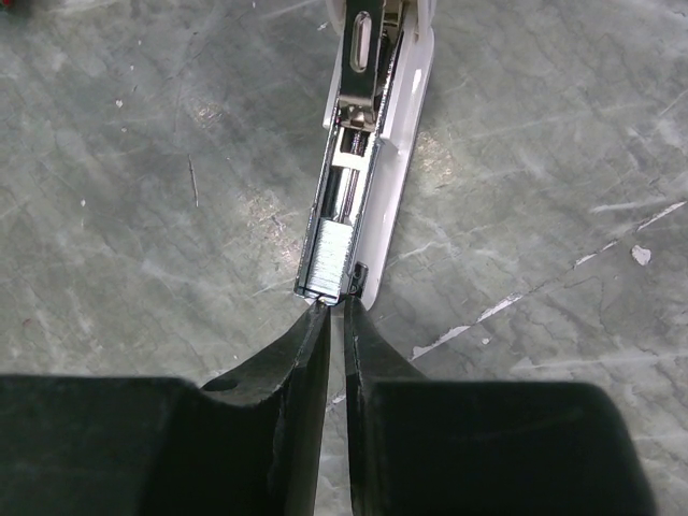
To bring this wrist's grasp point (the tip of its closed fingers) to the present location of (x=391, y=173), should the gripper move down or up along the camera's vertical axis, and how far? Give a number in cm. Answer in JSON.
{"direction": "up", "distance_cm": 4.8}

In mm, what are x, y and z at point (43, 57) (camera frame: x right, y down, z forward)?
(-132, -85, 179)

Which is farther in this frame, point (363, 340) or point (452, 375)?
point (452, 375)

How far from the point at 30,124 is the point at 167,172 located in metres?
0.068

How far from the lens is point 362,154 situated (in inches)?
5.27

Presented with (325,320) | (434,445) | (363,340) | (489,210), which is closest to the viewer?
(434,445)

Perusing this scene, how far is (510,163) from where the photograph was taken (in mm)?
152

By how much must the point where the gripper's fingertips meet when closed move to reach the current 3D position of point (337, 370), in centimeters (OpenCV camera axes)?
(0.0, 2.6, 1.5)

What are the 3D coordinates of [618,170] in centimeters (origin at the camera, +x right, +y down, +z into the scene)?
(9.3, -3.0, 14.7)

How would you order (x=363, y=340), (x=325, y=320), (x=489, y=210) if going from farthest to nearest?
(x=489, y=210)
(x=325, y=320)
(x=363, y=340)

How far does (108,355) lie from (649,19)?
0.242 metres

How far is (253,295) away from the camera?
16.8 centimetres

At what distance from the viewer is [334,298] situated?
5.49 inches

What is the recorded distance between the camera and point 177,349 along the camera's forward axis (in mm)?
173

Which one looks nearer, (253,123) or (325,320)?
(325,320)

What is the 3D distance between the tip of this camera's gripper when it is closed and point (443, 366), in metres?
0.046

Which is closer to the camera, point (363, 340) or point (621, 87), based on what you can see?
point (363, 340)

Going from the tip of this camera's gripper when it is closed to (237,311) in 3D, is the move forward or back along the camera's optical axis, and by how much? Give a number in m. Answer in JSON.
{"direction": "forward", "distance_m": 0.020}

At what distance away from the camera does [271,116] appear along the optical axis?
6.49 inches

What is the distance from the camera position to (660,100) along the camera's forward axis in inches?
5.68

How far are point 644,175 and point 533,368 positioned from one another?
7.8cm

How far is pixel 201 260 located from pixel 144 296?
0.030 m

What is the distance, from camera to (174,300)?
173 mm

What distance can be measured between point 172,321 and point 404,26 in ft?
0.459

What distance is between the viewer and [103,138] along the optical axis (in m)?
0.176

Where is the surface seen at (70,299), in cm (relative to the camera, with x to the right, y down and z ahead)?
(-12.1, 1.9, 18.0)
